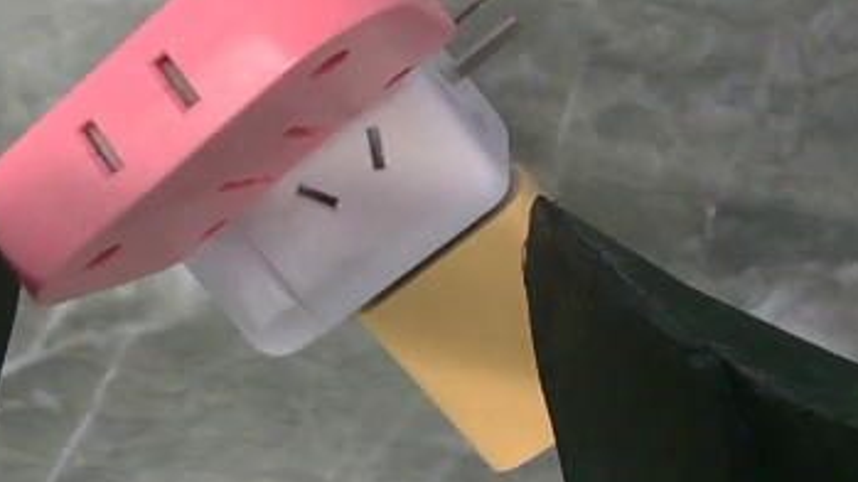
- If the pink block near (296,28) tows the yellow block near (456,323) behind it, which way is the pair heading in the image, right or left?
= left
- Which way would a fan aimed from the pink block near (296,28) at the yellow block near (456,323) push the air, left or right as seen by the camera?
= right
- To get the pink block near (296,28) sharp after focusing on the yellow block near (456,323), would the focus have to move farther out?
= no
